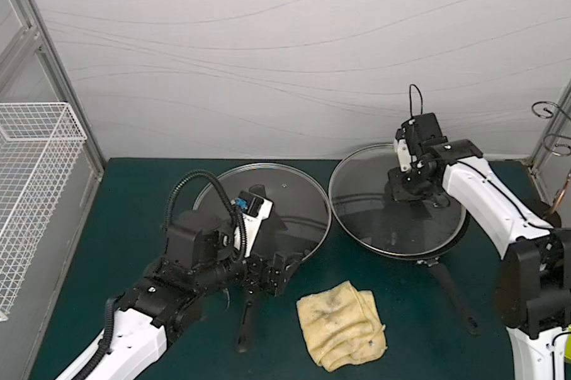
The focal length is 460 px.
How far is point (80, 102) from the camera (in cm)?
110.7
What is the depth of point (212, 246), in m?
0.606
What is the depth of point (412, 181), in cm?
86.4
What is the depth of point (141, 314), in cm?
54.1
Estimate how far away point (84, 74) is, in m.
1.046
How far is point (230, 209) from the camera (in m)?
0.651
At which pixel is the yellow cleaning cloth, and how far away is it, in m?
(342, 326), 0.922 m
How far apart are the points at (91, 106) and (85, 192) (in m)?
0.234
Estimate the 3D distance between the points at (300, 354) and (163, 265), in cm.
41.2
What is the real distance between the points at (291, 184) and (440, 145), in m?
0.409
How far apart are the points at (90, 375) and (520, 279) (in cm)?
50.6
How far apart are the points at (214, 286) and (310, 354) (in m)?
0.327
